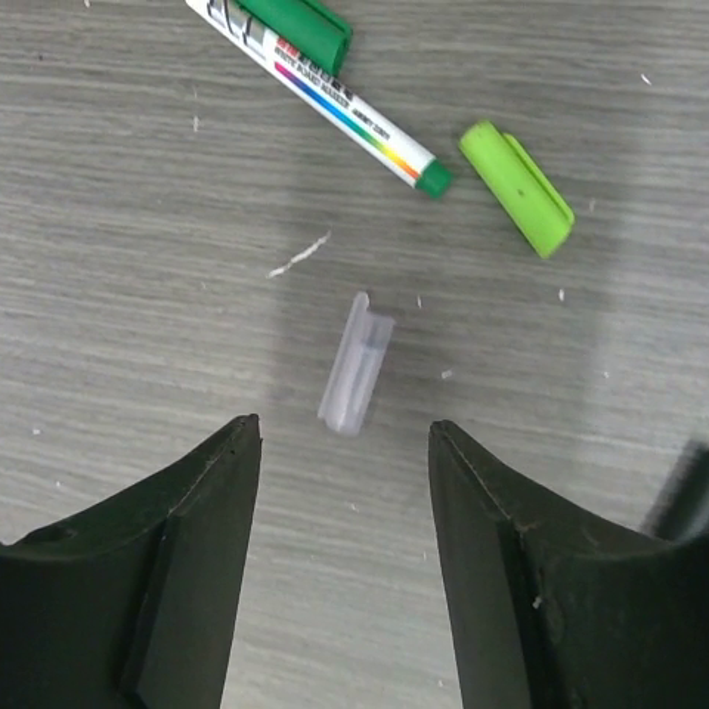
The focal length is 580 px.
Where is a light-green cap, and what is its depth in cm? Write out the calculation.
Location: (517, 188)
Edges: (475, 124), (562, 243)
Size in pixels = sqrt((562 - 475)^2 + (243 - 124)^2) = 147 px
Physical size: about 4.1 cm
Depth = focal length * physical size / size in pixels = 580 * 4.1 / 147 = 16.2 cm
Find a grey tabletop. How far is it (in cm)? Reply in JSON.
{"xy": [64, 266], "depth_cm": 21.0}
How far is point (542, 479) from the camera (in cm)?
18.5
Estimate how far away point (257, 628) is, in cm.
21.7
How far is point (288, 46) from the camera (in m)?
0.172
